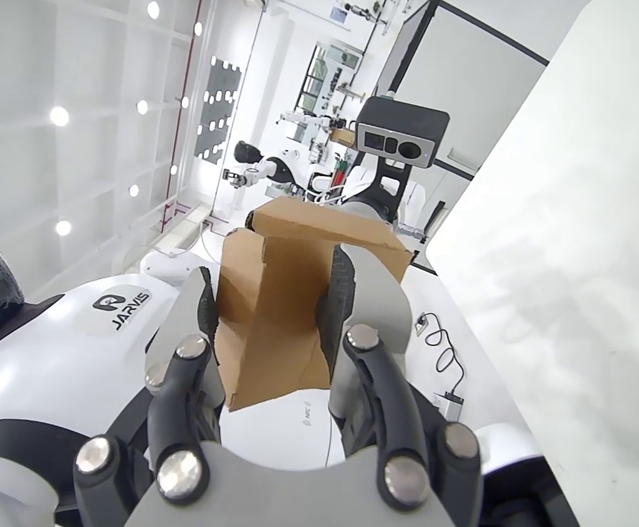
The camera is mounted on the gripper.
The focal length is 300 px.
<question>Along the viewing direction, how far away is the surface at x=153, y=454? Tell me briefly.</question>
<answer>Looks like 2.4 inches.</answer>
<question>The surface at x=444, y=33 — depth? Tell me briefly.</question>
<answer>33.2 inches.</answer>
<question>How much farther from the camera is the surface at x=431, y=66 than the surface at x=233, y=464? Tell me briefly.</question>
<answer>Just about 32.5 inches.</answer>
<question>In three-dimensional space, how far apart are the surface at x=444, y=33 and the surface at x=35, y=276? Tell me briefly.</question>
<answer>Straight line: 209.3 inches.</answer>
